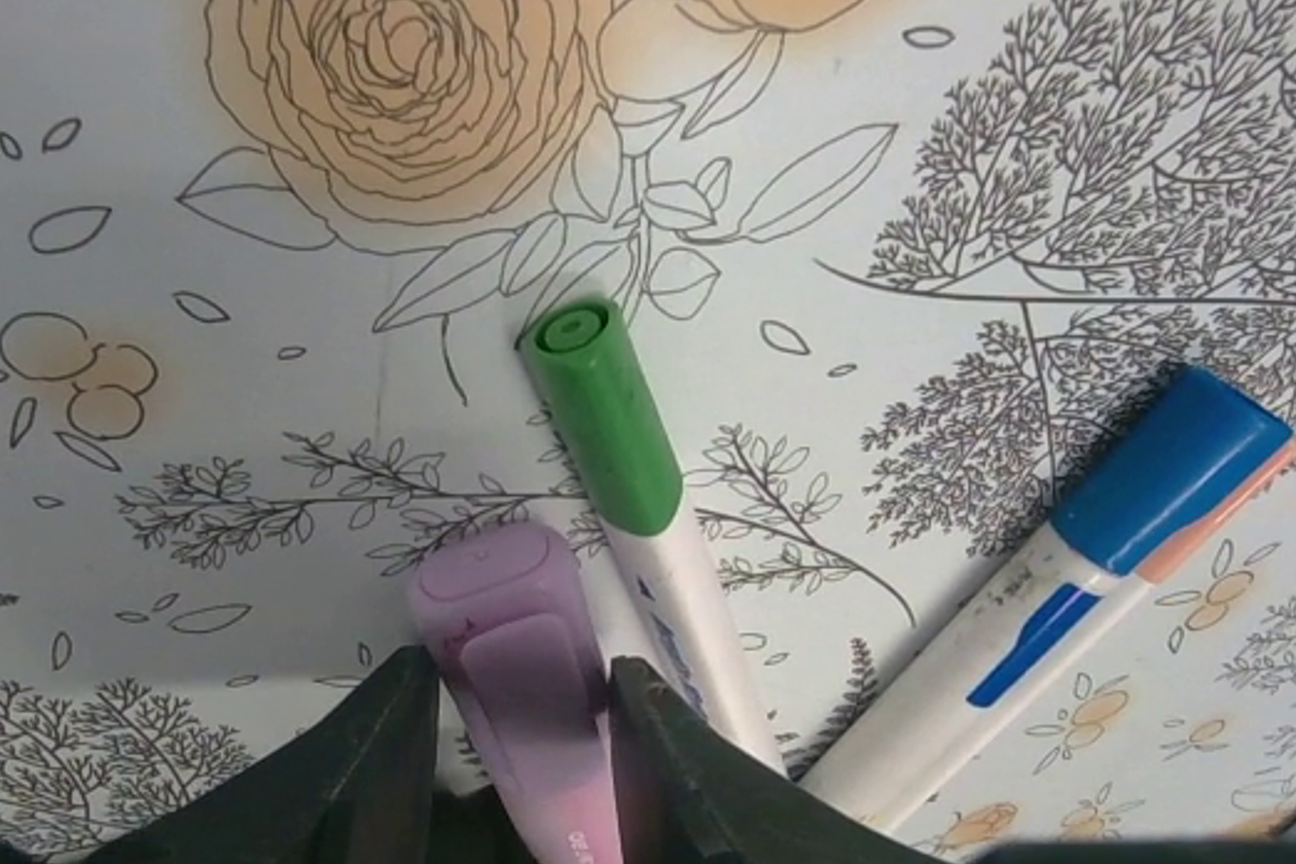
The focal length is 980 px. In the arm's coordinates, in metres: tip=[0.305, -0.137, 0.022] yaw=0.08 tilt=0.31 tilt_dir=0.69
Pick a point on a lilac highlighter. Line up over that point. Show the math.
Lilac highlighter: at (495, 597)
Where the gripper would land: (520, 672)
Error right in the picture ~ -0.004 m
Error up in the picture ~ 0.023 m
Picture right, in the arm's axes = (cos(yaw), sin(yaw)) = (cos(0.08), sin(0.08)) = (0.997, 0.080)
Picture up, in the arm's axes = (-sin(yaw), cos(yaw)) = (-0.080, 0.997)
Move = error right * picture right + error up * picture up = -0.004 * (0.997, 0.080) + 0.023 * (-0.080, 0.997) = (-0.006, 0.023) m
New position = tip + move = (0.305, -0.137) + (-0.006, 0.023) = (0.299, -0.114) m
Length of the move = sqrt((-0.006)**2 + 0.023**2) = 0.024 m
Already lined up (within 0.02 m)? 0.024 >= 0.02, so no
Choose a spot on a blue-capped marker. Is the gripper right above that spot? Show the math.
Blue-capped marker: at (1207, 448)
Where the gripper would land: (520, 672)
Error right in the picture ~ 0.102 m
Error up in the picture ~ 0.032 m
Picture right, in the arm's axes = (cos(yaw), sin(yaw)) = (cos(0.08), sin(0.08)) = (0.997, 0.080)
Picture up, in the arm's axes = (-sin(yaw), cos(yaw)) = (-0.080, 0.997)
Move = error right * picture right + error up * picture up = 0.102 * (0.997, 0.080) + 0.032 * (-0.080, 0.997) = (0.099, 0.040) m
New position = tip + move = (0.305, -0.137) + (0.099, 0.040) = (0.404, -0.097) m
Length of the move = sqrt(0.099**2 + 0.040**2) = 0.107 m
Lined up (within 0.02 m)? 0.107 >= 0.02, so no
